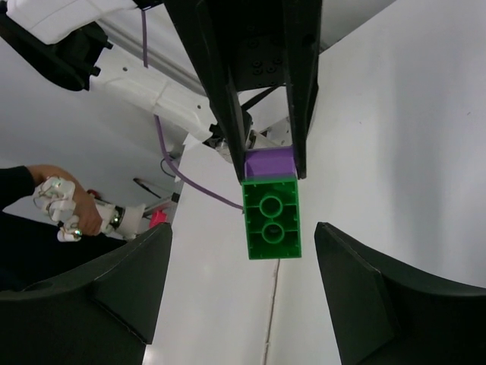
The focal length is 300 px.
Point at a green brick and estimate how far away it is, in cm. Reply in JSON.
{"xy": [270, 199], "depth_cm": 17.6}
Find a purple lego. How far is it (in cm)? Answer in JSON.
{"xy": [266, 163], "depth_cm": 19.1}
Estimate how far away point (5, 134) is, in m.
1.522
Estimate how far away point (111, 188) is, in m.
2.049
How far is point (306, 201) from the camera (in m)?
0.498
